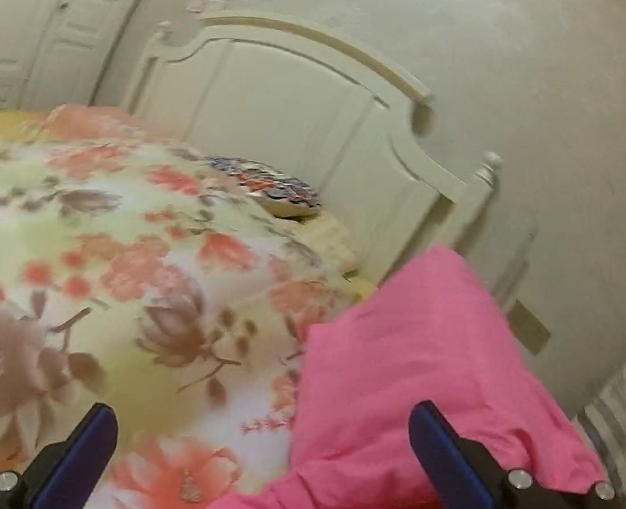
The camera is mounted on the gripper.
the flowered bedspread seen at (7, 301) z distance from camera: 12.9cm
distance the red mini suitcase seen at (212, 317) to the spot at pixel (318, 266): not in this picture
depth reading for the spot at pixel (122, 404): 15.2cm
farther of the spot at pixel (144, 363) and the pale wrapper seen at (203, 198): not in frame
